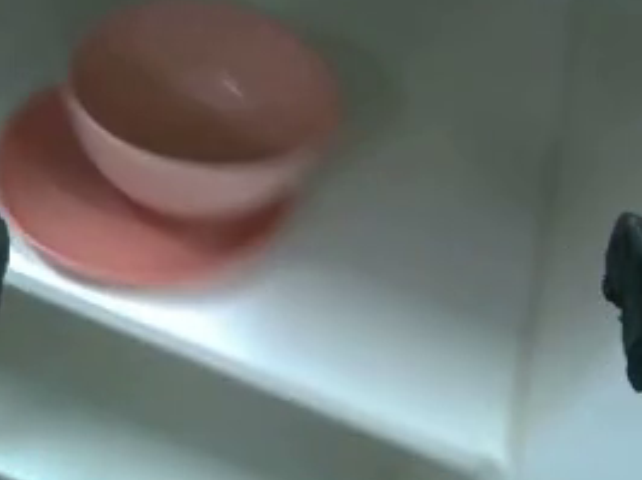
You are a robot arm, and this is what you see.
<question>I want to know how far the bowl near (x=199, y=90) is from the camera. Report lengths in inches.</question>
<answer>Its depth is about 16.8in.</answer>
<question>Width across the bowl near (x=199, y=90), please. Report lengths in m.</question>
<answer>Something like 0.132m.</answer>
